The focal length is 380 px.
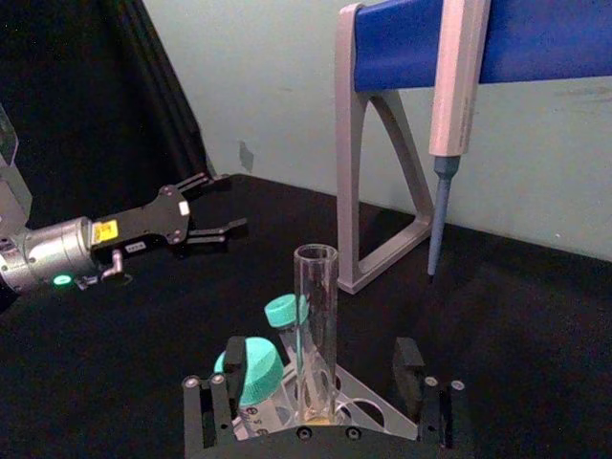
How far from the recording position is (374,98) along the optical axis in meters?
0.378

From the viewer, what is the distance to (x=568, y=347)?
293mm

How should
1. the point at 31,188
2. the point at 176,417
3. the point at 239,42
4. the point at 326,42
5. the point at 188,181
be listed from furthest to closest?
the point at 31,188 > the point at 239,42 > the point at 326,42 > the point at 188,181 > the point at 176,417

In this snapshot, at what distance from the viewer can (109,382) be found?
1.262 feet

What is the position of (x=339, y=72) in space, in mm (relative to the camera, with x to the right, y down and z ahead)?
(33, -145, 346)

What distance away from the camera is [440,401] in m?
0.135

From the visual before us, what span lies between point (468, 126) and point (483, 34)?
56mm

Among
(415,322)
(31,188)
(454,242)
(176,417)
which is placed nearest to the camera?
(176,417)

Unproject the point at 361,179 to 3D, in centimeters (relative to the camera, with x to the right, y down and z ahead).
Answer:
(9.1, -7.9, 59.0)

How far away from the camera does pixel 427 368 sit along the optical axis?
31.0 cm

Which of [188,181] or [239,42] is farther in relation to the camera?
[239,42]

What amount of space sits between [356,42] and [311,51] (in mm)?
232

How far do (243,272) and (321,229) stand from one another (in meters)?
0.134

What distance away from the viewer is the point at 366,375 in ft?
1.047

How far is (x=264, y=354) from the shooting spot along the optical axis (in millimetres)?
197

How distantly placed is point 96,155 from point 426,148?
77.7cm

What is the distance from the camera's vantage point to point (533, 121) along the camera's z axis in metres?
0.362

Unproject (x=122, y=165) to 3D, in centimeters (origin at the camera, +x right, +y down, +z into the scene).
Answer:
(-45.1, -15.9, 93.2)

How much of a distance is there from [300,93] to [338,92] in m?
0.272

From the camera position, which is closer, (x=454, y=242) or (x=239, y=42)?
(x=454, y=242)

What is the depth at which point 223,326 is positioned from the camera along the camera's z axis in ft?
1.374

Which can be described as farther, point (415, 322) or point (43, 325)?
point (43, 325)

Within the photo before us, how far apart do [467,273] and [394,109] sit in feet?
0.617
